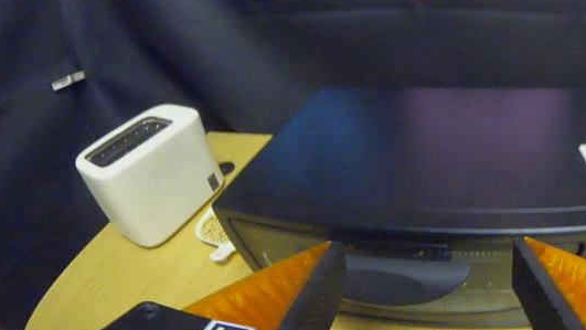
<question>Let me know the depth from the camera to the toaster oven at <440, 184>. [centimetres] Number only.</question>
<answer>22.9</answer>
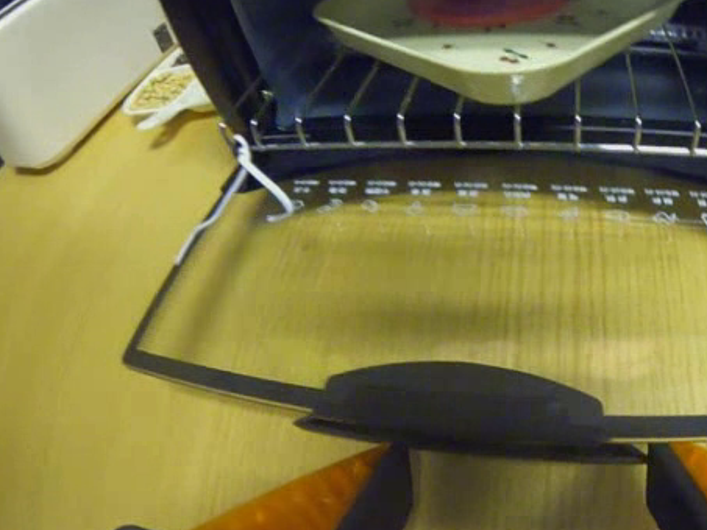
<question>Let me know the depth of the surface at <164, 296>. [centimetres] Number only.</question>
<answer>26.5</answer>
